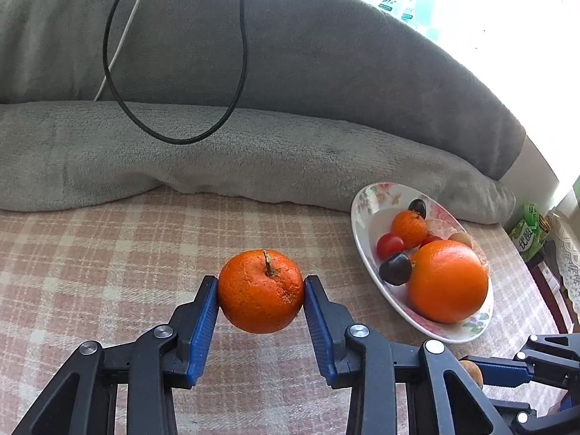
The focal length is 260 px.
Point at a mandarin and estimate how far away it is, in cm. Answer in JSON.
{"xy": [260, 292], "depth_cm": 10.3}
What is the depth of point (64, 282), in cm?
13.3
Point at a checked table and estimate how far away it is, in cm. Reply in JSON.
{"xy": [56, 273], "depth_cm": 13.4}
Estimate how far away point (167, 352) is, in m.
0.07
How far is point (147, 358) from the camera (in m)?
0.06
